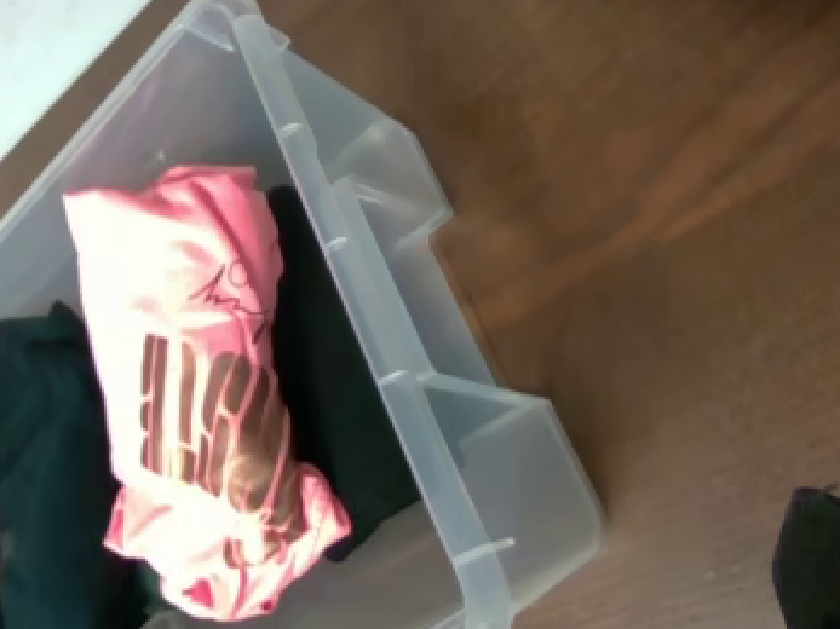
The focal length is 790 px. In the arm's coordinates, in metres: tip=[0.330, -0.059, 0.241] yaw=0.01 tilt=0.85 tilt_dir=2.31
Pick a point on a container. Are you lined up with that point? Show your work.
Container: pixel (390, 622)
Going straight down, the gripper lands at: (795, 443)
Error right in the picture ~ -0.183 m
Error up in the picture ~ -0.092 m
Picture right, in the arm's axes = (cos(yaw), sin(yaw)) = (cos(0.01), sin(0.01)) = (1.000, 0.010)
Picture up, in the arm's axes = (-sin(yaw), cos(yaw)) = (-0.010, 1.000)
Move = error right * picture right + error up * picture up = -0.183 * (1.000, 0.010) + (-0.092) * (-0.010, 1.000) = (-0.182, -0.094) m
New position = tip + move = (0.330, -0.059) + (-0.182, -0.094) = (0.148, -0.153) m
Distance to move = sqrt((-0.182)**2 + (-0.094)**2) = 0.205 m
Lined up (within 0.02 m)? 0.205 >= 0.02, so no
